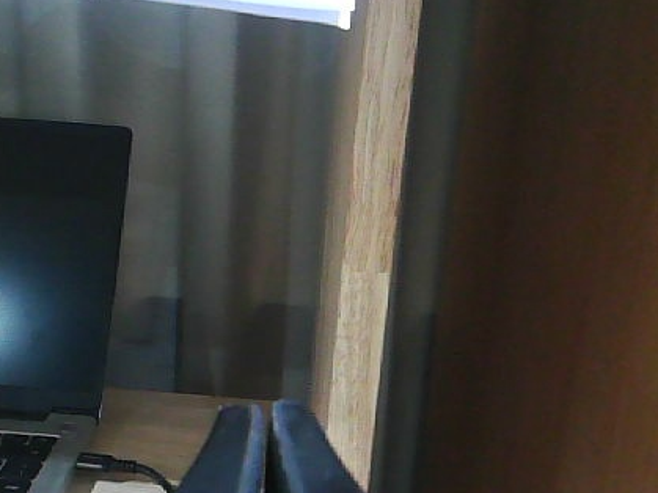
sensor-to-point at (369, 419) distance: 33 centimetres
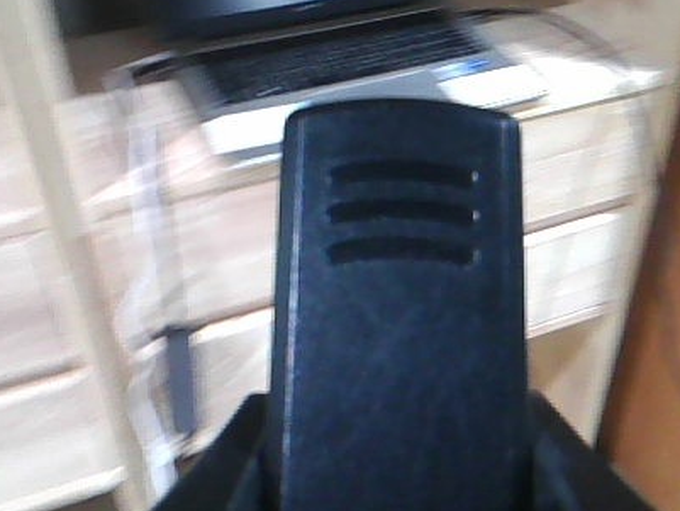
sensor-to-point at (77, 362) distance: 72 centimetres
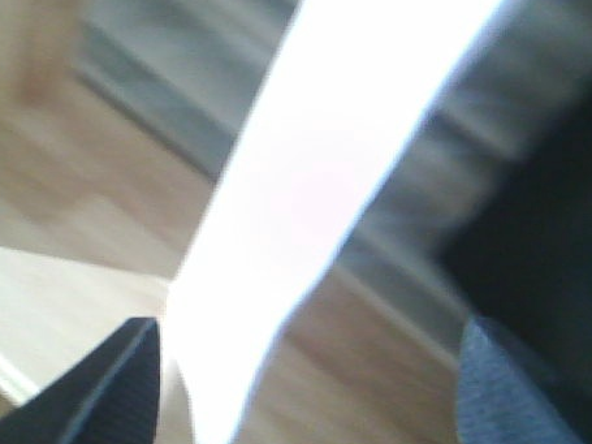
sensor-to-point at (350, 388) distance: 63 centimetres
